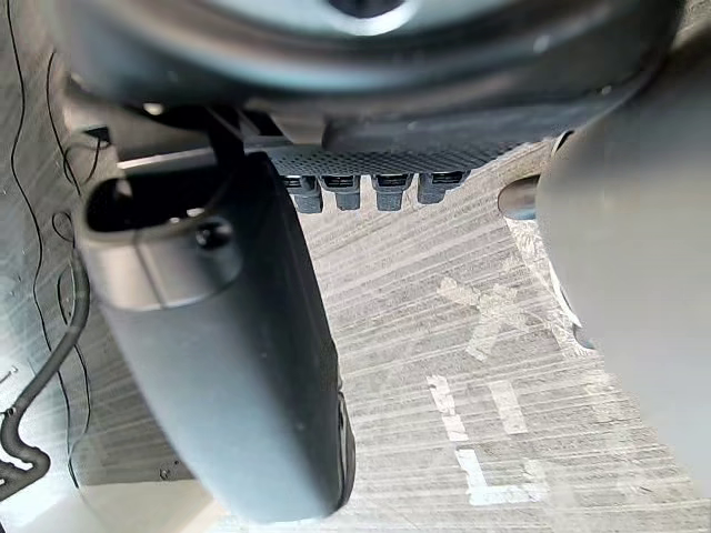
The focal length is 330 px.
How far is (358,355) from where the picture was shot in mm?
783

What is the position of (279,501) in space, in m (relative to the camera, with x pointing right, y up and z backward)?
(-0.016, -0.047, -0.069)

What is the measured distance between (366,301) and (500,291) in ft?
0.90

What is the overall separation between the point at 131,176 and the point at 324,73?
0.109 feet

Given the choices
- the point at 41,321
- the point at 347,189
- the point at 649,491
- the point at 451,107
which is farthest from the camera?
the point at 41,321

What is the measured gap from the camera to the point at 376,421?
802mm

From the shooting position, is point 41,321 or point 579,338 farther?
point 41,321

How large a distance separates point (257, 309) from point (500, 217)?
0.61m

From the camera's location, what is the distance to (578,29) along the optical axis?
48 millimetres

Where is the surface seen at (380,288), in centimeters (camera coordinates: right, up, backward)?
(4.3, -3.4, -71.8)

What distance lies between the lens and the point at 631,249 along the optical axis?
169mm

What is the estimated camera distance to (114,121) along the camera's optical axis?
0.05 meters

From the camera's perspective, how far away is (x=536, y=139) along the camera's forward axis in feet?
0.22

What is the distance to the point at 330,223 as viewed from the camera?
2.386 ft

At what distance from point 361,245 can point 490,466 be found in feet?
1.74

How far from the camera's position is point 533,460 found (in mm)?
655

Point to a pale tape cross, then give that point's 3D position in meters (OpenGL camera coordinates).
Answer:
(489,315), at (0.243, -0.082, -0.634)

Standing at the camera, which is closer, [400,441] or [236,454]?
[236,454]
